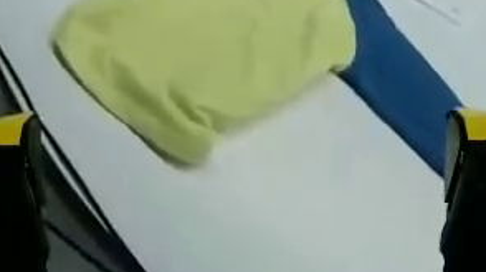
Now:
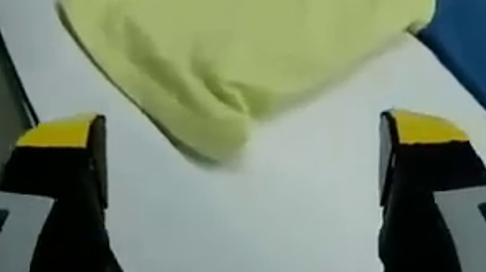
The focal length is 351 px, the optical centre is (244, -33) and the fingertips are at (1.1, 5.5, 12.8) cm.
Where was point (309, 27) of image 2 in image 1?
[256, 68]
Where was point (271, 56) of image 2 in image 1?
[228, 89]
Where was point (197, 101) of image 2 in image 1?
[173, 120]
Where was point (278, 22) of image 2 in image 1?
[232, 63]
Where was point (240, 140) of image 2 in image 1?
[208, 150]
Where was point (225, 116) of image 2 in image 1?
[196, 132]
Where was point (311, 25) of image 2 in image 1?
[257, 67]
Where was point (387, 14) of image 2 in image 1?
[317, 58]
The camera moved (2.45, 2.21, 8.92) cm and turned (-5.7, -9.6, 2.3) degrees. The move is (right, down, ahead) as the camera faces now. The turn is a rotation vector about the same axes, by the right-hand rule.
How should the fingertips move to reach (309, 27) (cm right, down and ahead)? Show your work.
Match in image 1: (256, 68)
Lens distortion: small
Corrected for the turn = (256, 68) rotated by (5.7, 9.6, -2.3) degrees = (318, 31)
Shift in x = 318 - 309 = 9 px, too small to triangulate
Estimated depth ≈ 28.2 cm
Right of the camera ≈ 5.4 cm
Down from the camera ≈ 5.0 cm
Offset = (right, down, depth) - fingertips = (5.4, 5.0, 28.2) - (1.1, 5.5, 12.8) = (4.3, -0.5, 15.4) cm
Between the fingers? no
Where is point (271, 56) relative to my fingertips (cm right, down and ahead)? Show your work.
Match in image 1: (228, 89)
Lens distortion: too large to triangulate
Estimated depth ≈ 25.3 cm
Right of the camera ≈ 2.1 cm
Down from the camera ≈ 6.7 cm
Offset = (right, down, depth) - fingertips = (2.1, 6.7, 25.3) - (1.1, 5.5, 12.8) = (1.0, 1.2, 12.5) cm
Between the fingers? no
